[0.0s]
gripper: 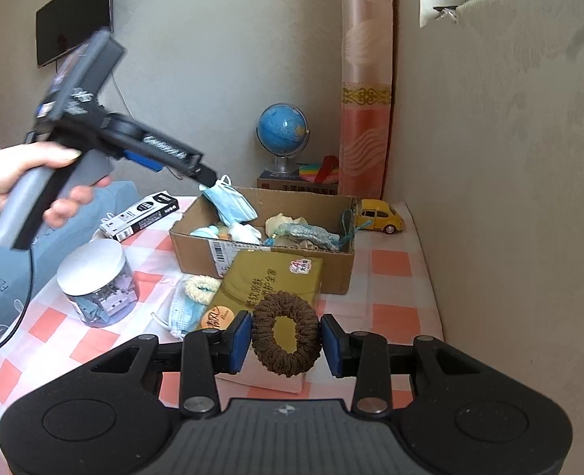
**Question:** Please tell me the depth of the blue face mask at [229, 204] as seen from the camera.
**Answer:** 16.5 in

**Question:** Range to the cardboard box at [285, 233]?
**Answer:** 14.2 in

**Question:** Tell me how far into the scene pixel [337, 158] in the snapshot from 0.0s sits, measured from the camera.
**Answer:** 49.8 in

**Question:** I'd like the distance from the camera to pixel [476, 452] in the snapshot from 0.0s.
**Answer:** 1.4 in

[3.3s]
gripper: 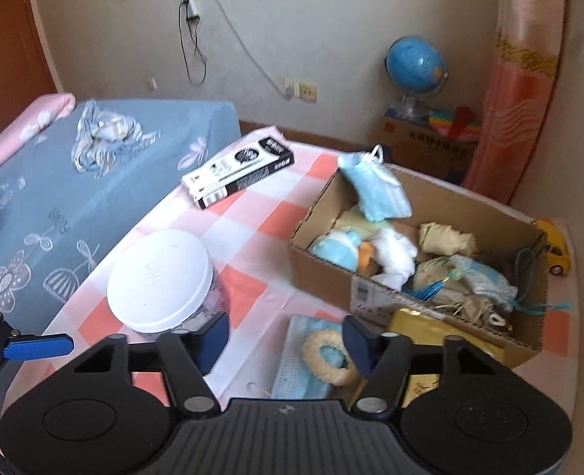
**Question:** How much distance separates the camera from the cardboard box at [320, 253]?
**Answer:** 9.4 in

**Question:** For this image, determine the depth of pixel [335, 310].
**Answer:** 10.2 in

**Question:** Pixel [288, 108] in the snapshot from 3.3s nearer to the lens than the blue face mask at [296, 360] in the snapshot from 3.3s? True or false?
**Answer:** False

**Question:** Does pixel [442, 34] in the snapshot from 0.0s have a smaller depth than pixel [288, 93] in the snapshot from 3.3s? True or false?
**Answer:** True

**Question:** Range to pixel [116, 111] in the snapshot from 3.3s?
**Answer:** 36.1 in

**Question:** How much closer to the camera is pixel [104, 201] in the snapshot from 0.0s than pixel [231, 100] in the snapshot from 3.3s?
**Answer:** 25.7 in

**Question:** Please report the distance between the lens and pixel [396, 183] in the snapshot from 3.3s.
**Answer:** 10.4 in

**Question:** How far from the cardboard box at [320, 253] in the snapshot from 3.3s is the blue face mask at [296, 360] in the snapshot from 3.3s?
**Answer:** 3.4 in

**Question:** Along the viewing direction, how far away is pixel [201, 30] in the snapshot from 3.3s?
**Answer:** 46.3 in

